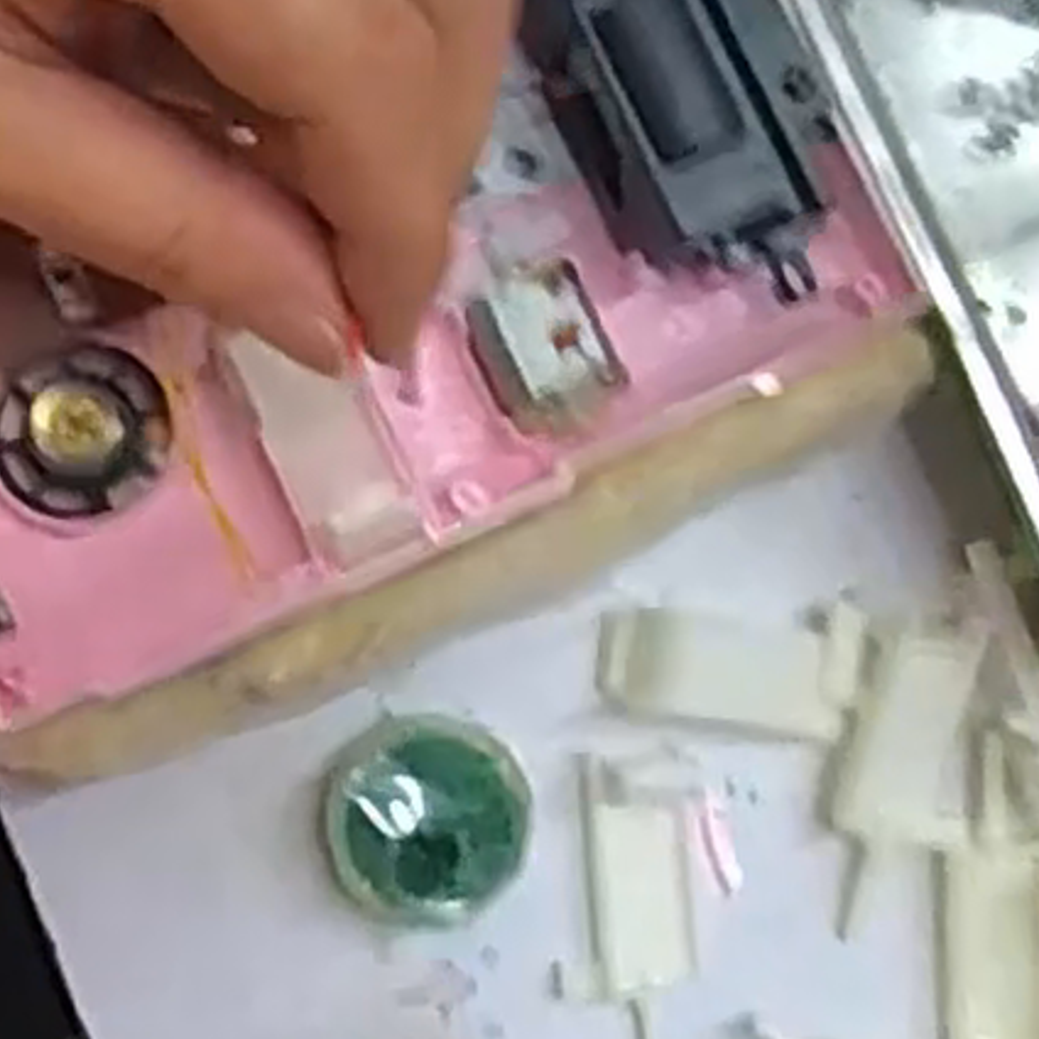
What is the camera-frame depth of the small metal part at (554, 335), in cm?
28.0
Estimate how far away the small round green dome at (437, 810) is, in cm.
29.8
